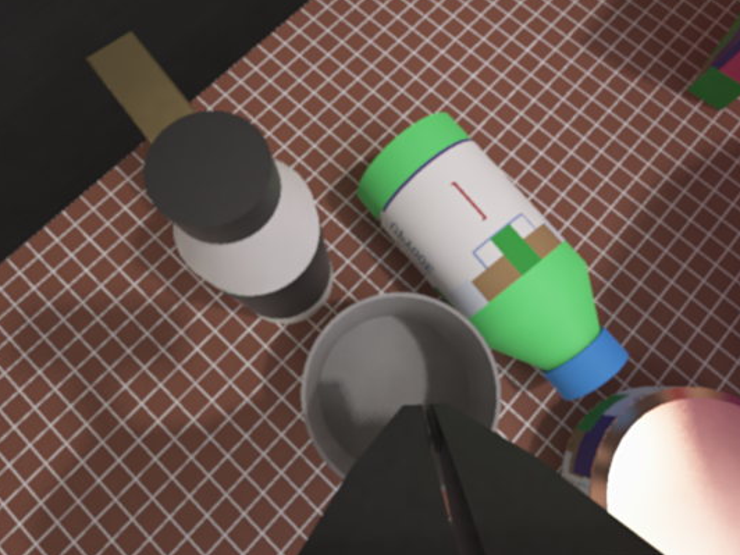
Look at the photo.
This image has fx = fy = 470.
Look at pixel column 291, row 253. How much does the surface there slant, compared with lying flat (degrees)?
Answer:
69°.
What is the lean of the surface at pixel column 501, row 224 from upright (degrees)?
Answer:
87°.
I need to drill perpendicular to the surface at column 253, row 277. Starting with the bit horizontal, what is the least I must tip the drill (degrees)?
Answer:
21°.
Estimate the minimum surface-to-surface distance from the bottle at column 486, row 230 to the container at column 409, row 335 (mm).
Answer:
4 millimetres.
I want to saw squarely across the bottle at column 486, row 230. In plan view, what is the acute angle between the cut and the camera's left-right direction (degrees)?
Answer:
40°.
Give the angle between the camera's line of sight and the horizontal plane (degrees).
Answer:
77°.
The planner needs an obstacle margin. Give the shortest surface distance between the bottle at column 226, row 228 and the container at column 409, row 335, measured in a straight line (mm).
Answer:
15 millimetres.
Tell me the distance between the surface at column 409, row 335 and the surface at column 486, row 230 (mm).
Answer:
61 millimetres.
